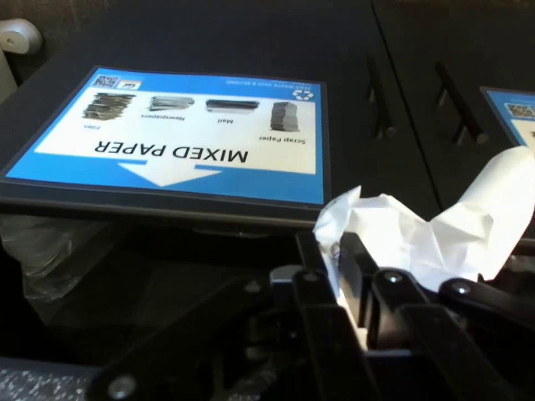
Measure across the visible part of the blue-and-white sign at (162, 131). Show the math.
True span ≈ 27.4 cm
Opposite edges: (50, 124), (322, 143)
Apparent span = √((322 - 50)² + (143 - 124)²) = 273 px
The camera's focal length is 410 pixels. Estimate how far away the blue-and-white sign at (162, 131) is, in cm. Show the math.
Distance from the camera = focal length × true span / apparent span = 410 × 27.4 / 273 = 41.2 cm
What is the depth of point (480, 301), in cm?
11.4
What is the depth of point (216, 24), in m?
0.635
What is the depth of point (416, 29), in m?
0.639
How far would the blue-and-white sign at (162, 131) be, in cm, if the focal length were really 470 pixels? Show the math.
Distance from the camera = focal length × true span / apparent span = 470 × 27.4 / 273 = 47.2 cm
